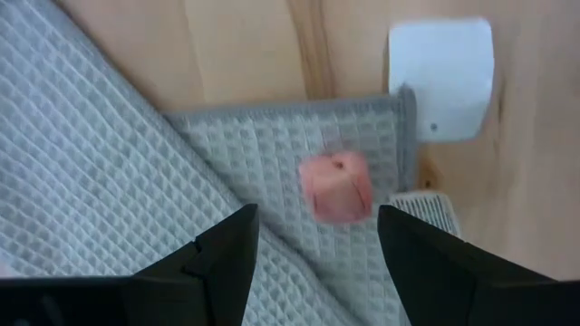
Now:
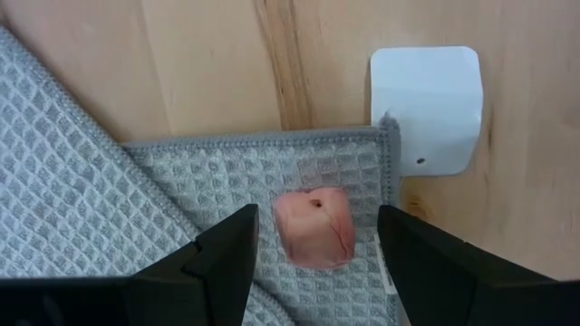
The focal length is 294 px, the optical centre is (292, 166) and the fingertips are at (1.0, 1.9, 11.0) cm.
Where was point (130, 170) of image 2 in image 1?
[170, 136]
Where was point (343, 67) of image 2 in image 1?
[364, 40]
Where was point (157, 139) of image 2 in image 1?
[193, 108]
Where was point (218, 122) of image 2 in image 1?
[248, 92]
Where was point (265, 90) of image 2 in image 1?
[291, 61]
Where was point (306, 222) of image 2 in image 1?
[329, 181]
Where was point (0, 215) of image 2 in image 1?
[59, 176]
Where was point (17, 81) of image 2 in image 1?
[69, 56]
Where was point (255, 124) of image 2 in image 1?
[281, 93]
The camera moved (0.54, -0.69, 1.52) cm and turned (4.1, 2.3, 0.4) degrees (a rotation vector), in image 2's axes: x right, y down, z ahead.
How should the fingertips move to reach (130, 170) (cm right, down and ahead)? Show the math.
Match in image 1: (170, 136)
Lens distortion: small
With the camera's turn undone = (170, 136) rotated by (-4.1, -2.3, -0.4) degrees = (156, 158)
Shift in x = 156 - 130 = 26 px
Pixels from centre = 156 - 292 = -136 px
Depth = (focal length * move right - pixels from centre * move ahead) / shift = (294 * 0.54 - (-136) * 1.52) / 26 = (158.76 - (-206.72)) / 26 = 365.48 / 26 = 14.1 cm
Right of the camera = (x - centre x) * depth / focal length = (130 - 292) * 14.1 / 294 = -7.8 cm
Down from the camera = (y - centre y) * depth / focal length = (170 - 166) * 14.1 / 294 = 0.2 cm
Offset = (right, down, depth) - fingertips = (-7.8, 0.2, 14.1) - (1.0, 1.9, 11.0) = (-8.8, -1.7, 3.1) cm
Between the fingers? no
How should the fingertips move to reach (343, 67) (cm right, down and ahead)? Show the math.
Match in image 1: (364, 40)
Lens distortion: small
With the camera's turn undone = (364, 40) rotated by (-4.1, -2.3, -0.4) degrees = (349, 65)
Shift in x = 349 - 343 = 6 px, too small to triangulate
Depth ≈ 12.3 cm
Right of the camera = (x - centre x) * depth / focal length = (343 - 292) * 12.3 / 294 = 2.1 cm
Down from the camera = (y - centre y) * depth / focal length = (67 - 166) * 12.3 / 294 = -4.1 cm
Offset = (right, down, depth) - fingertips = (2.1, -4.1, 12.3) - (1.0, 1.9, 11.0) = (1.1, -6.0, 1.3) cm
Between the fingers? no
